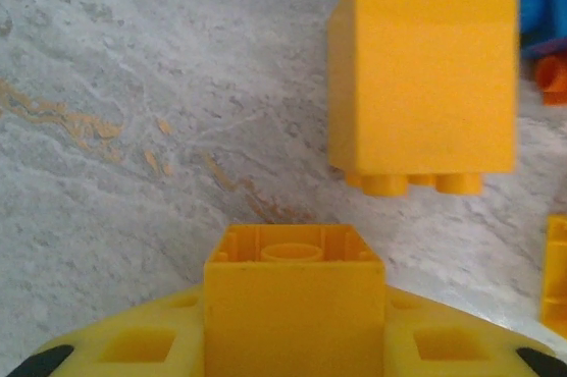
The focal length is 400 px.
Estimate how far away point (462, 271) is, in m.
0.11
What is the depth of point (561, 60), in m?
0.10
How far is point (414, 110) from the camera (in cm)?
7.5
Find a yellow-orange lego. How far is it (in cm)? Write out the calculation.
Location: (293, 305)
Opposite edges: (203, 312), (384, 312)
Size in the image = 384 - 203 = 181 px
True size ≈ 3.0 cm
Distance from the camera = focal length * true size / size in the image = 400 * 3.0 / 181 = 6.6 cm
